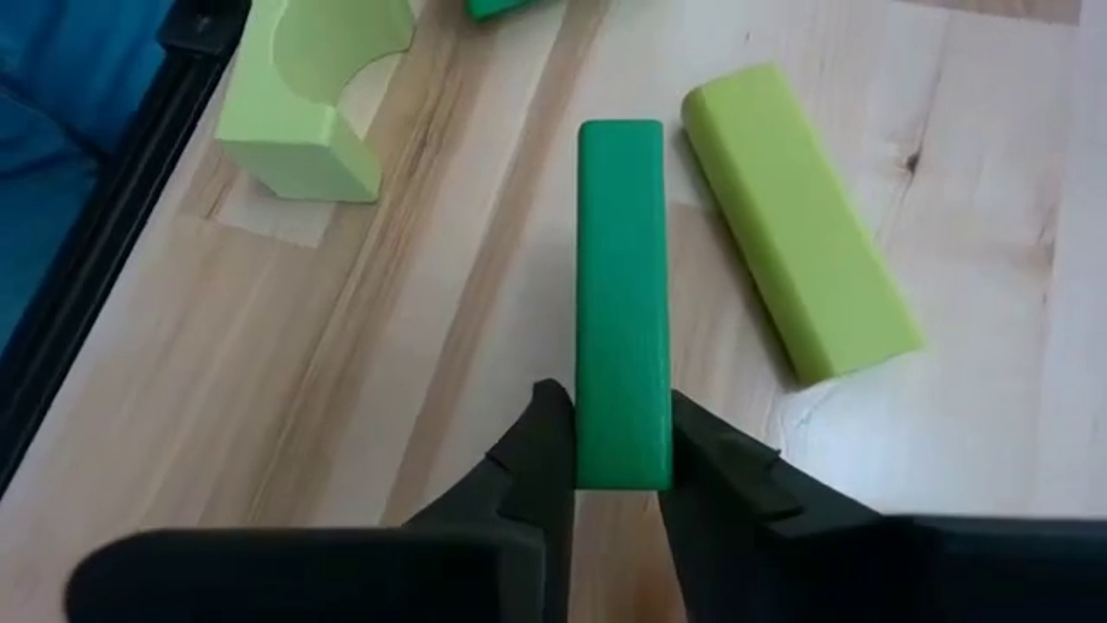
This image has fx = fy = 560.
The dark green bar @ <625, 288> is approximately 0.6 inches in width.
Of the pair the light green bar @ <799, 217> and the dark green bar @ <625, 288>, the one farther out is the light green bar.
